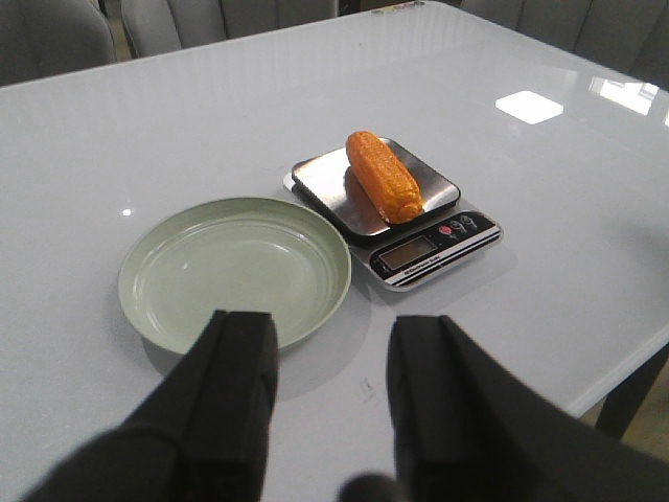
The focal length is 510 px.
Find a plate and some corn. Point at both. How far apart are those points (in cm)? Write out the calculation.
Plate: pixel (245, 253), depth ~ 48.9 cm
Corn: pixel (391, 187), depth ~ 46.1 cm
Gap in the image plane ~ 14.9 cm
Depth gap = 48.9 - 46.1 = 2.8 cm
Distance = sqrt(gap in the image plane**2 + depth gap**2) = sqrt(14.9**2 + 2.8**2) = 15.2 cm
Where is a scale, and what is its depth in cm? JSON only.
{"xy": [405, 255], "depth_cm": 46.8}
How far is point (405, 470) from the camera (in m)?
0.085
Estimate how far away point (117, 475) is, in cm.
6.6
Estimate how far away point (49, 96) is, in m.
0.744
